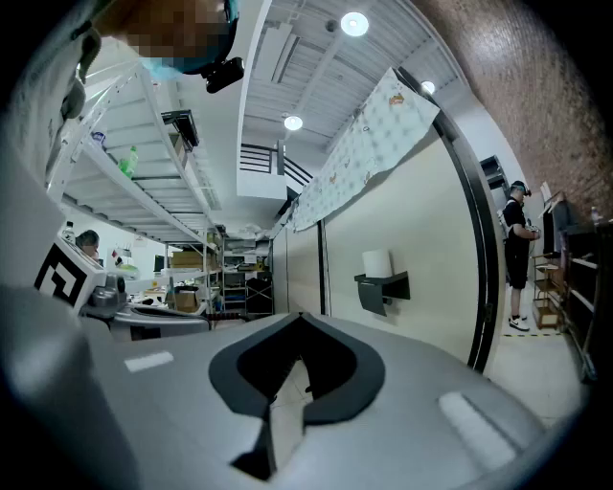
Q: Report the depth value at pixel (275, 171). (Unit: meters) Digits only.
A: 3.23
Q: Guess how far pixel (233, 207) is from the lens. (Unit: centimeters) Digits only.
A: 304
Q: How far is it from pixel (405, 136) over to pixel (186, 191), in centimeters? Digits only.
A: 170
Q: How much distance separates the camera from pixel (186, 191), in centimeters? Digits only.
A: 115
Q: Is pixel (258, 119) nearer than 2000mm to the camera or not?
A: No
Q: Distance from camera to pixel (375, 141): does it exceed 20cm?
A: Yes
